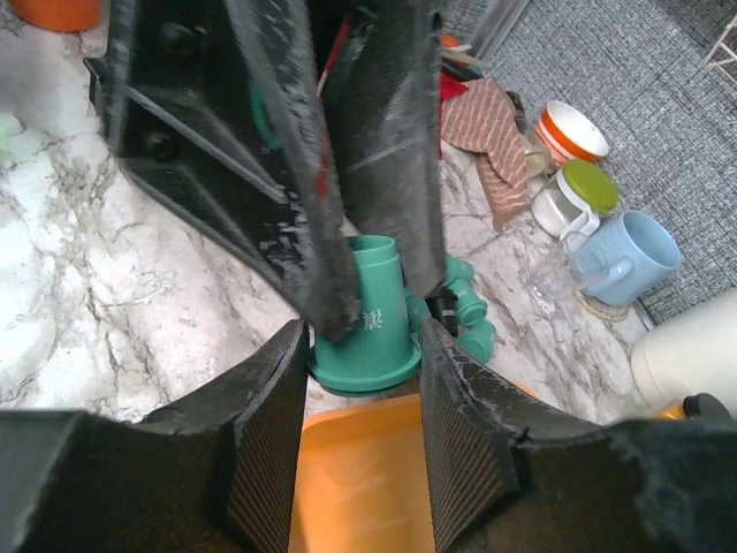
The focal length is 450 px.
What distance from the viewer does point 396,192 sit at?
14.0 centimetres

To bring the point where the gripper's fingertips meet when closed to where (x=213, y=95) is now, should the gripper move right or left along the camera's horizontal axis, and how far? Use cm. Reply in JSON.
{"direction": "left", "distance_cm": 3.3}

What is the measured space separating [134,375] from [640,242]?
587mm

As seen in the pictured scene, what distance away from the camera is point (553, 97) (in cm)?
76.7

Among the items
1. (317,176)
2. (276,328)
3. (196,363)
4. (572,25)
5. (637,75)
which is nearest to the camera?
(317,176)

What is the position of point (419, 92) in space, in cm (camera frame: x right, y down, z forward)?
(1.4, -5.4, 13.0)

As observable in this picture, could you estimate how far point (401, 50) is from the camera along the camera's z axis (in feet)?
0.42

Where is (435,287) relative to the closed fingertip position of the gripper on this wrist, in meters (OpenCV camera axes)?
(0.026, -0.015, -0.007)

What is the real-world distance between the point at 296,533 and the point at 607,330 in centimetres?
44.6

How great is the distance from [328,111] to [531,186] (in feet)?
1.90

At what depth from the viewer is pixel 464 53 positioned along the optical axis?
813 millimetres

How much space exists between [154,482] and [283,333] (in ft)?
0.27

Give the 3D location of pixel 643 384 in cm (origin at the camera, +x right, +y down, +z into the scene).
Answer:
(31.6, 12.2, 52.0)

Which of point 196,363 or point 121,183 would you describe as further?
point 121,183

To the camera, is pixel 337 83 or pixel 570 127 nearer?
pixel 337 83

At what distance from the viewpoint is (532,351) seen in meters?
0.49

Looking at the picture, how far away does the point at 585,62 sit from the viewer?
0.72 metres

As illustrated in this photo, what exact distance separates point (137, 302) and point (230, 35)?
12.08 inches

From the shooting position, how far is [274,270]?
111mm

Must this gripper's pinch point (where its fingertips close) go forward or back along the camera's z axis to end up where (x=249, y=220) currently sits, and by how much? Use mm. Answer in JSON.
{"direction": "back", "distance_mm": 37}

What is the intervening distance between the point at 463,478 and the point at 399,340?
6.0 cm

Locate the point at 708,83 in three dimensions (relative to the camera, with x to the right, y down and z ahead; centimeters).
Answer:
(43.9, -25.4, 58.1)

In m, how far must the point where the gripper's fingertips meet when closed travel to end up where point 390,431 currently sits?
0.24

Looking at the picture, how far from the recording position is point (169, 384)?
33.1cm

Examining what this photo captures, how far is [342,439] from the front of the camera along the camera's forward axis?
13.39 inches

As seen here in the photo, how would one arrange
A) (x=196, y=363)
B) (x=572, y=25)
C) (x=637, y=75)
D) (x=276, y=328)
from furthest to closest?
(x=572, y=25)
(x=637, y=75)
(x=276, y=328)
(x=196, y=363)
